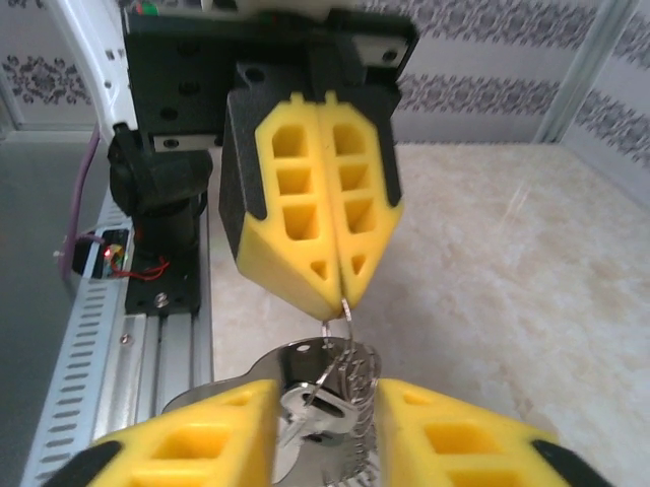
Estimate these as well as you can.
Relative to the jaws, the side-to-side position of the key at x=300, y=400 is 7 millimeters left.
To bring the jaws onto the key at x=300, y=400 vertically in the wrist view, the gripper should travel 12 millimeters down.
